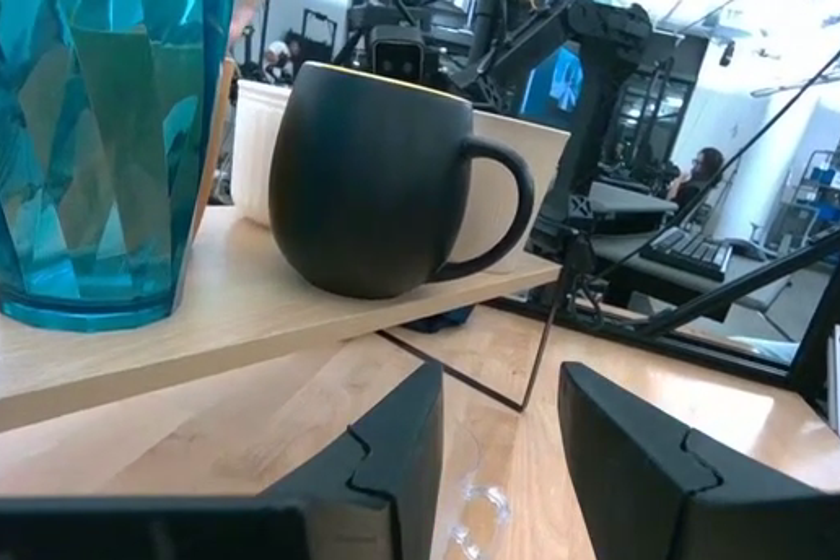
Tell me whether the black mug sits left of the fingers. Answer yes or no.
Yes
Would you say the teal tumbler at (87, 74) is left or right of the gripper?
Left
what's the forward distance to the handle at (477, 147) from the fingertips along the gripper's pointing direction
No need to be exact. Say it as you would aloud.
Seventeen centimetres
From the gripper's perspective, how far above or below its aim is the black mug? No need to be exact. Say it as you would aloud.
Up: four centimetres
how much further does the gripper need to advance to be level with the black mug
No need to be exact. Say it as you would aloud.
Fifteen centimetres
